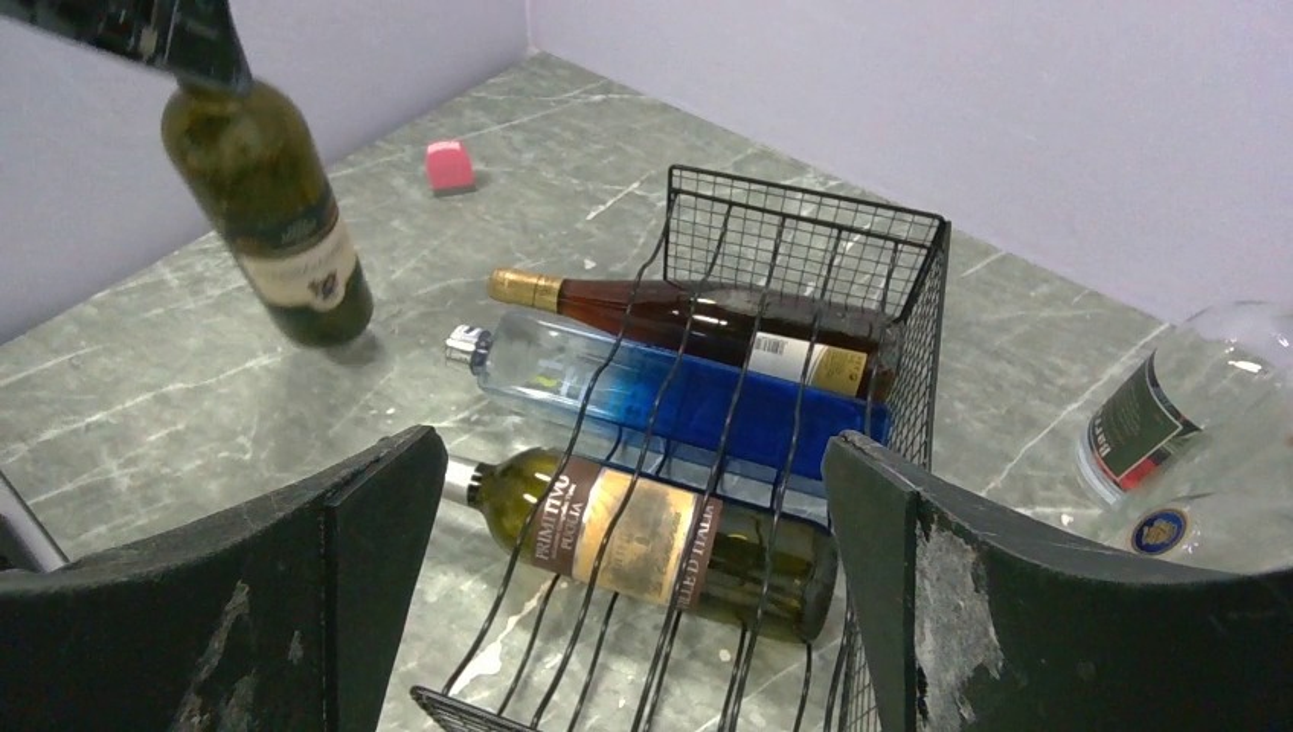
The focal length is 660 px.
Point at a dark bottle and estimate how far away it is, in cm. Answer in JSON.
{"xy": [590, 301], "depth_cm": 51.9}
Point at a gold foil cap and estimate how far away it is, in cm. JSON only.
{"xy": [519, 288], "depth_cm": 53.6}
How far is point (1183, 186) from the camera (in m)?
0.527
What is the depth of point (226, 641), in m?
0.075
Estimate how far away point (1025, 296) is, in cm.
60.6
